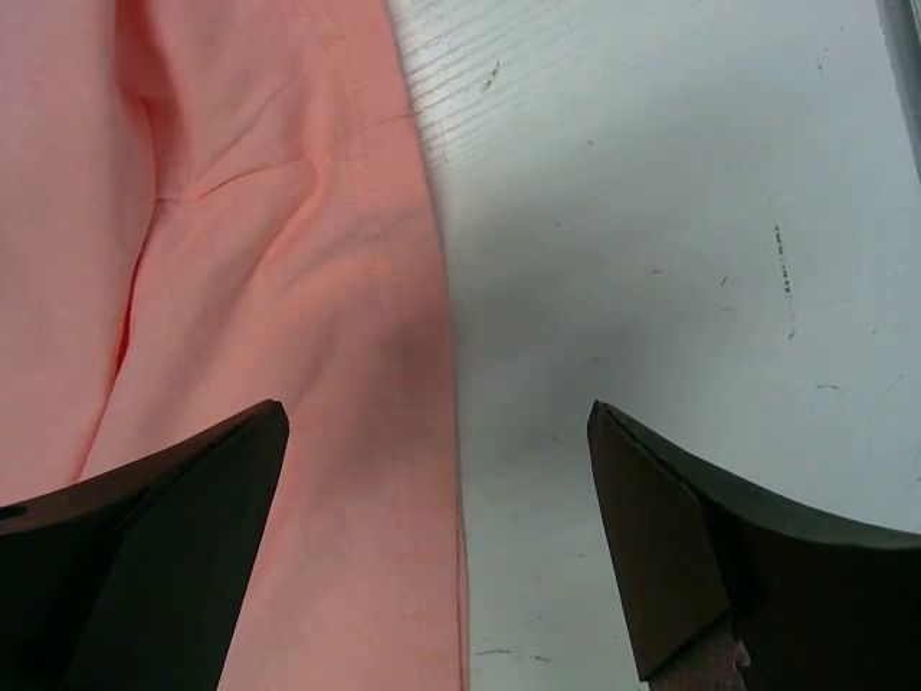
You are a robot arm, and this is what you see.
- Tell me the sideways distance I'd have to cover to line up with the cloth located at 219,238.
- With respect to the gripper tips, the lateral displacement of the cloth located at 219,238 is 8.0 cm left.
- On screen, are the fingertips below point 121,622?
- No.
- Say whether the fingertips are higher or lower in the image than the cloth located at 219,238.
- In the image, the fingertips appear lower than the cloth located at 219,238.
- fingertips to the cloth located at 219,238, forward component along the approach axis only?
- The approach depth from the fingertips to the cloth located at 219,238 is about 7.5 cm.
